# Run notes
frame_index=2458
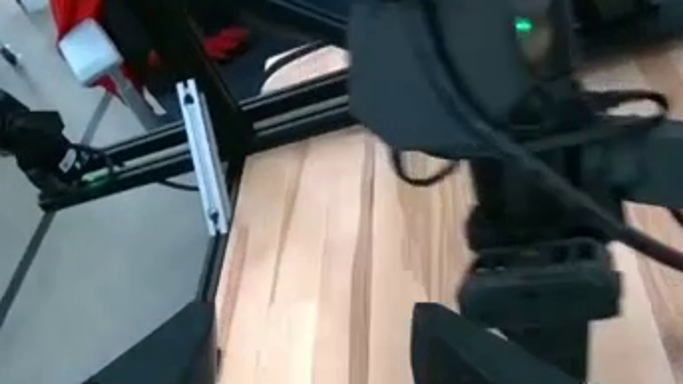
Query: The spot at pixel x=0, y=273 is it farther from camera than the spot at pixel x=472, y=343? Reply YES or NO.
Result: YES
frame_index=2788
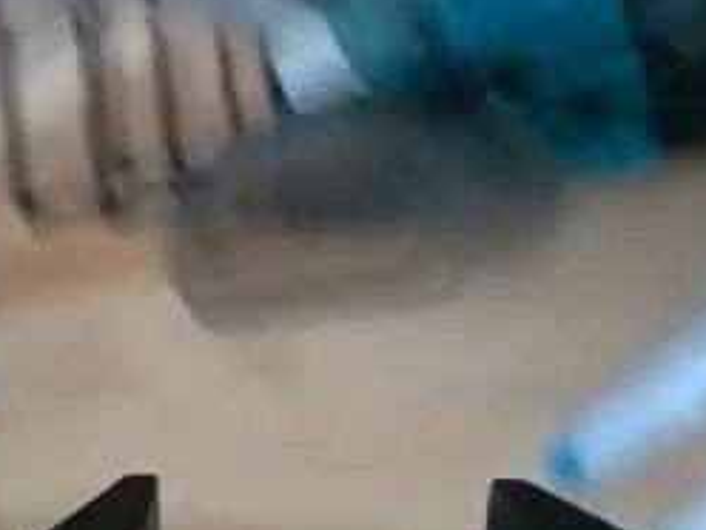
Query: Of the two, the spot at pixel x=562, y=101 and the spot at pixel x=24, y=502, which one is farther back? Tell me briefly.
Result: Farther: the spot at pixel x=24, y=502
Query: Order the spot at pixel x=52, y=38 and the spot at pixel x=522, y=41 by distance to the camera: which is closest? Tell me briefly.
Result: The spot at pixel x=522, y=41, I think.
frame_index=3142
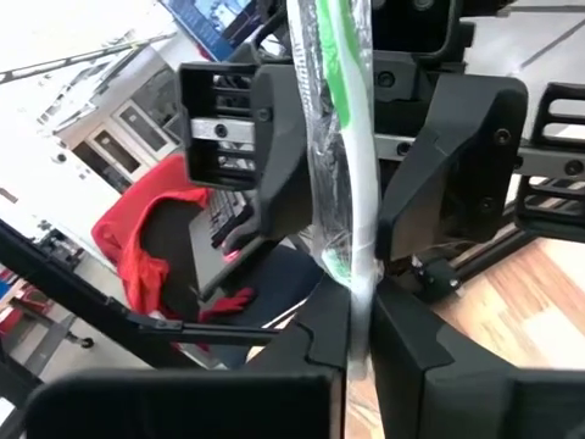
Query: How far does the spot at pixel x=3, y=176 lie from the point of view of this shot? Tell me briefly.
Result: Looks like 366 cm.
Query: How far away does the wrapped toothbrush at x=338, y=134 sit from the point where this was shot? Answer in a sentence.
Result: I'd estimate 8 cm.
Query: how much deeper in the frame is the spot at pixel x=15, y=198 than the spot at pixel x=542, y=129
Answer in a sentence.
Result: That's about 357 cm.
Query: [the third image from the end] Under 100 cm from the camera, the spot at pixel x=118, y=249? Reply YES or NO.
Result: NO
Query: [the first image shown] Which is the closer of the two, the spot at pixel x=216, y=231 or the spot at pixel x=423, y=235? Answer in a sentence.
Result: That's the spot at pixel x=423, y=235.
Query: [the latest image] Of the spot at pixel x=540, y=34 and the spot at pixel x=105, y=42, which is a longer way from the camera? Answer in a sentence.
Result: The spot at pixel x=105, y=42 is more distant.
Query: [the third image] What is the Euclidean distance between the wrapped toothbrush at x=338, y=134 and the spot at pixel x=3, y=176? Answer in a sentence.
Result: I get 441 cm.
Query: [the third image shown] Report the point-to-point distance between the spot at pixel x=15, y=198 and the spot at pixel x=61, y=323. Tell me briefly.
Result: ~121 cm
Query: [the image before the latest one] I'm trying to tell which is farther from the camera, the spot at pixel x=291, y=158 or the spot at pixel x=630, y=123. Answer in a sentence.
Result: My answer is the spot at pixel x=630, y=123.
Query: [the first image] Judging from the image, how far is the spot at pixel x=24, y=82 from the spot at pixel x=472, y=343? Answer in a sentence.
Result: It's about 389 cm.
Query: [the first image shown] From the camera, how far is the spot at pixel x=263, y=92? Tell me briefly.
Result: Around 73 cm.
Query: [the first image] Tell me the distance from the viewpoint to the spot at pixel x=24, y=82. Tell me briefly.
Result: Around 347 cm.
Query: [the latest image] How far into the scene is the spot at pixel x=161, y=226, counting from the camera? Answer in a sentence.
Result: I'd say 154 cm.
